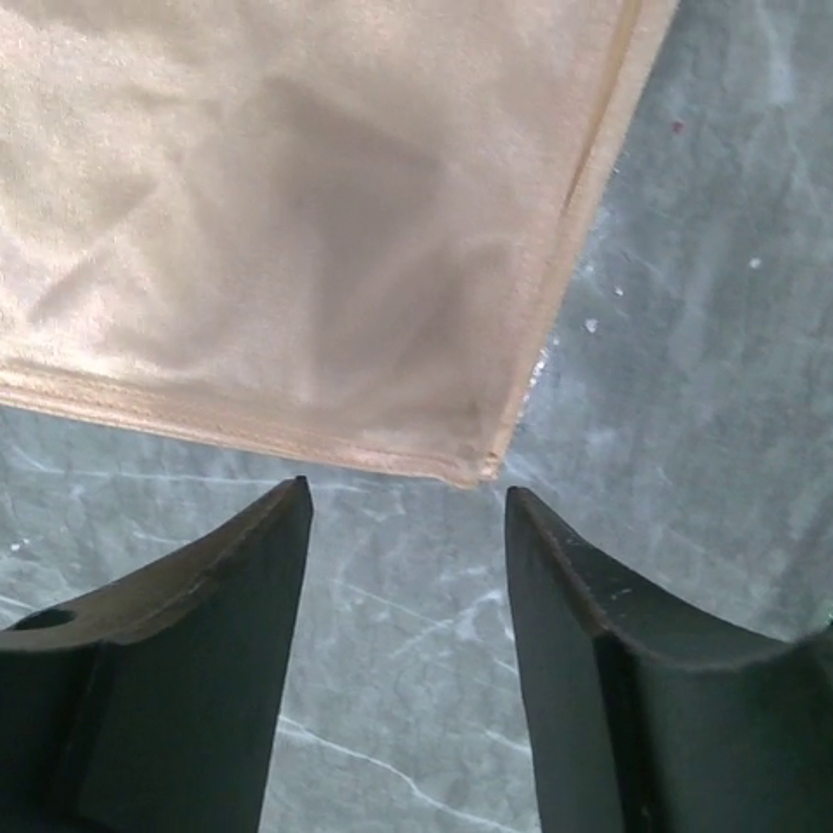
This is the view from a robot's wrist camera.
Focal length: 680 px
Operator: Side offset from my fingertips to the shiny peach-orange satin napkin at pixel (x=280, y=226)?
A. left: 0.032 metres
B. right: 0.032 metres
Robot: A
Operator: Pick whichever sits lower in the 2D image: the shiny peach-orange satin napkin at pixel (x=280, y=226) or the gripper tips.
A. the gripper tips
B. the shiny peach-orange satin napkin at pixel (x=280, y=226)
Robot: A
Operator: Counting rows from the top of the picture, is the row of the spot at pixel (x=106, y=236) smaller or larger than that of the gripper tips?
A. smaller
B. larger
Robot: A
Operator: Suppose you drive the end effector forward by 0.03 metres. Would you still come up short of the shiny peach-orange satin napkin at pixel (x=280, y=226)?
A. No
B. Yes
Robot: B
